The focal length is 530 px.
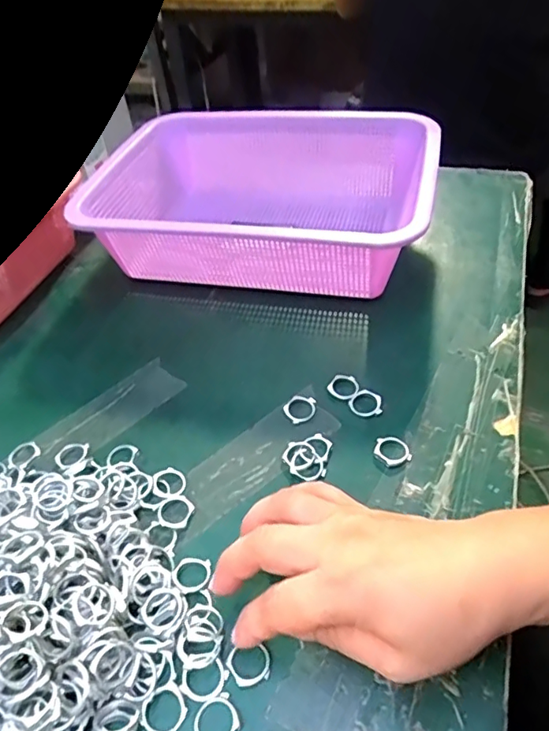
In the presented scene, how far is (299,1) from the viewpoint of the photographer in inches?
44.55

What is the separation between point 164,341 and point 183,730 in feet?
0.90

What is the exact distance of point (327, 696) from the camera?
255 millimetres

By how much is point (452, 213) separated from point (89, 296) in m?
0.36

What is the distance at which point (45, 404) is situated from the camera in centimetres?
40.4

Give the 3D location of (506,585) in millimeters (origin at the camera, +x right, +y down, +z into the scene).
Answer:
(97, 92, 222)

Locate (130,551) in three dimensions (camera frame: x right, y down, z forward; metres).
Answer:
(-0.081, 0.105, 0.299)

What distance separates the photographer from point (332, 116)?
20.62 inches

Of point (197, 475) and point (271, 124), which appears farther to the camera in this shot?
point (271, 124)

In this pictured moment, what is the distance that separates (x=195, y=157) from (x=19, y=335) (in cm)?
26.5

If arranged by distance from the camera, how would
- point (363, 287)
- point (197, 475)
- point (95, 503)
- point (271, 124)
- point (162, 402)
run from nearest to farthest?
point (95, 503) < point (197, 475) < point (162, 402) < point (363, 287) < point (271, 124)

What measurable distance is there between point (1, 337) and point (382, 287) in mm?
329

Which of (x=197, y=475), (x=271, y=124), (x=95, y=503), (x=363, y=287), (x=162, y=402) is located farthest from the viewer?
(x=271, y=124)

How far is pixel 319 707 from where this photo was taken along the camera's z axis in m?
0.25

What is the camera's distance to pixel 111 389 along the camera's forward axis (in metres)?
0.41

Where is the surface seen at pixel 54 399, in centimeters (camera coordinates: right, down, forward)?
(-16.9, 2.6, 40.7)

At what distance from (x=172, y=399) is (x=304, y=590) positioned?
0.653 feet

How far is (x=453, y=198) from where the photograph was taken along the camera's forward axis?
21.66 inches

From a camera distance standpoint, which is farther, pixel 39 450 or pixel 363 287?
pixel 363 287

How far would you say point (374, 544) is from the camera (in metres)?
0.23

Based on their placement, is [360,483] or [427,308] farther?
[427,308]

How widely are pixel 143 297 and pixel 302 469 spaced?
236mm

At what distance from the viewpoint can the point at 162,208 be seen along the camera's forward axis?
571 mm
